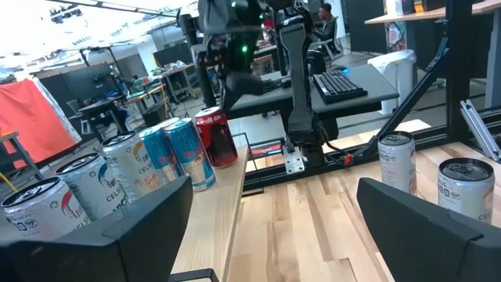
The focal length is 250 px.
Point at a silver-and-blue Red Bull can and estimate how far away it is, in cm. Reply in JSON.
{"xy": [183, 136], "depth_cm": 45.5}
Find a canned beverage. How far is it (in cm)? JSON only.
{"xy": [44, 211], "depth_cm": 26.1}
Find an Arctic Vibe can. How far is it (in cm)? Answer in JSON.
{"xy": [395, 144], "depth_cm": 42.4}
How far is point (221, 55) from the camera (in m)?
0.442
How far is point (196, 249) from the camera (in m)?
0.348
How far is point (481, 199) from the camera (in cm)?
30.7
